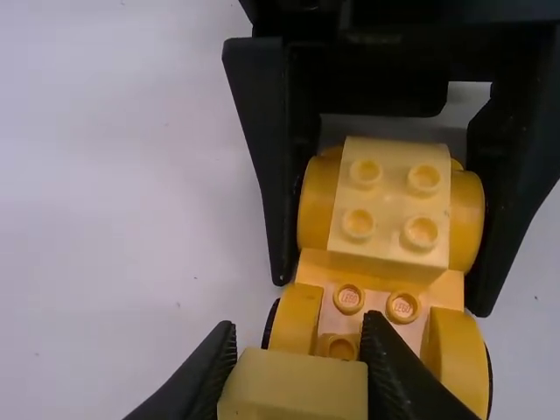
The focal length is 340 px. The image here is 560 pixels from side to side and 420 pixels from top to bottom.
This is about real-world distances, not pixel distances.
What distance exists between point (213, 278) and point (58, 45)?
19.1 cm

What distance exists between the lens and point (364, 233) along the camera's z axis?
93 mm

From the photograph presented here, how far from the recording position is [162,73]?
0.19m

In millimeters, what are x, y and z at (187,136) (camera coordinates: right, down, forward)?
(-49, -38, 168)

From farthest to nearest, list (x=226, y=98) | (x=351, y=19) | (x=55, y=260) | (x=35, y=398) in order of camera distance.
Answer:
(x=226, y=98) > (x=55, y=260) > (x=35, y=398) > (x=351, y=19)

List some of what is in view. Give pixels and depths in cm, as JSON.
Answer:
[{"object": "car", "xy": [390, 200], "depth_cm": 9.7}]

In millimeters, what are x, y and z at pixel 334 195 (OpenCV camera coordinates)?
(15, -6, 107)

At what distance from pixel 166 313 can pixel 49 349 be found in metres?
0.05

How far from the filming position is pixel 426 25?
0.08 metres

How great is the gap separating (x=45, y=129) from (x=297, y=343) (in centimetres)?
18.0

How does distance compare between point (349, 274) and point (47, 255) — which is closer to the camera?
point (349, 274)

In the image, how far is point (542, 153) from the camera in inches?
3.32

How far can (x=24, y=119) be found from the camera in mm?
187

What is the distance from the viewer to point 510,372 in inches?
4.32

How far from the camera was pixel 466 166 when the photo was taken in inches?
5.42

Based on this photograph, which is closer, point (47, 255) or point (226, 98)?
point (47, 255)

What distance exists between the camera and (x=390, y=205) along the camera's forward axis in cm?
9.7

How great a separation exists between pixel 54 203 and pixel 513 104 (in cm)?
18.7
